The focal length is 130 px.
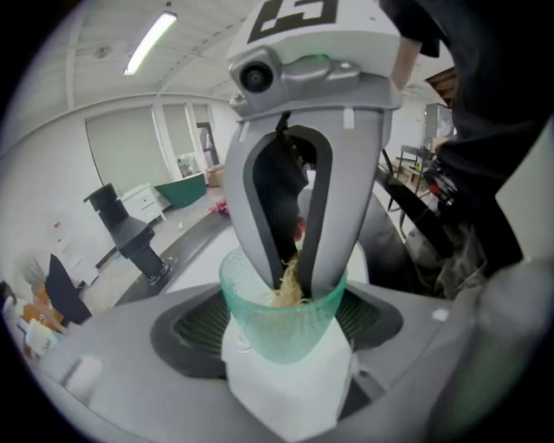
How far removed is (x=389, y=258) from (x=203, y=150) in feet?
15.98

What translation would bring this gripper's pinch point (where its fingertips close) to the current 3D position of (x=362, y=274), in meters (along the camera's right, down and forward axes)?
(0.111, 0.028, 0.054)

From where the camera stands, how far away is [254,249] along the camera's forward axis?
8.8 centimetres

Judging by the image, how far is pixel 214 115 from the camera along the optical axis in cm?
331.5

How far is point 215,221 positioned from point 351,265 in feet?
1.07

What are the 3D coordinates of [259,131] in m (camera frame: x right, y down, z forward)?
(-0.016, -0.067, 0.087)

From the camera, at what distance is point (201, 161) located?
11.021 ft

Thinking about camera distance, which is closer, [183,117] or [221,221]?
[221,221]

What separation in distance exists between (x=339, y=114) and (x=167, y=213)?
3406mm

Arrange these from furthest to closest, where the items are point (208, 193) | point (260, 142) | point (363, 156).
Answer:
1. point (208, 193)
2. point (260, 142)
3. point (363, 156)

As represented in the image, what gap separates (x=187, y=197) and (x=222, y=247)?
298.6 cm

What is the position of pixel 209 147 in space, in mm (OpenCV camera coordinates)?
(-2358, -2403, 3755)

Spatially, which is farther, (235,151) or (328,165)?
(235,151)

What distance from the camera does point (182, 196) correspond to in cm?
237.8

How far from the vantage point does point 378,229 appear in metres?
0.23

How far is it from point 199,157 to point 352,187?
14.469 feet

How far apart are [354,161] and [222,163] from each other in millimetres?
4964

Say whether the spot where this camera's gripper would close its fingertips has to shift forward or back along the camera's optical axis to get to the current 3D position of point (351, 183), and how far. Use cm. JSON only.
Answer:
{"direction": "back", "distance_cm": 4.6}

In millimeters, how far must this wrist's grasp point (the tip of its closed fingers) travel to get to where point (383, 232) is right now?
235

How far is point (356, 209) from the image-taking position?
6.2 cm

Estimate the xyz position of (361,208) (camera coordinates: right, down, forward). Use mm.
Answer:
(42, -6, 61)

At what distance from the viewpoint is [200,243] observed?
0.26m

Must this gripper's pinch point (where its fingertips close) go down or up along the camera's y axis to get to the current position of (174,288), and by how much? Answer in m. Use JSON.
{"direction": "down", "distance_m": 0.071}

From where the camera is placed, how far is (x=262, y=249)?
85 millimetres

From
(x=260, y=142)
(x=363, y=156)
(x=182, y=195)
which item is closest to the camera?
(x=363, y=156)

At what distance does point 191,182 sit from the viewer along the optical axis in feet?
8.46
